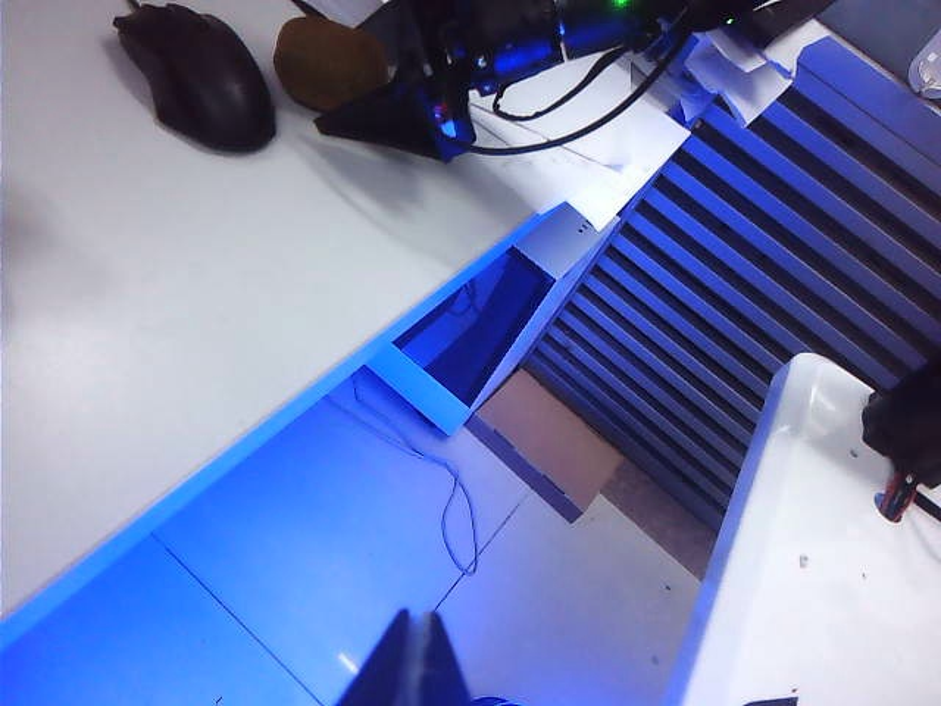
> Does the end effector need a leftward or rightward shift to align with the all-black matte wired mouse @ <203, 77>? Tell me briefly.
Compared with the jaws, the all-black matte wired mouse @ <203, 77> is off to the left.
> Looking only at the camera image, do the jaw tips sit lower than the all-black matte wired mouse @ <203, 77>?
Yes.
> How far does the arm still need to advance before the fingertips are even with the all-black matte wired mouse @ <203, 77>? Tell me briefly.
The approach-axis offset between the TCP and the all-black matte wired mouse @ <203, 77> is 329 mm.
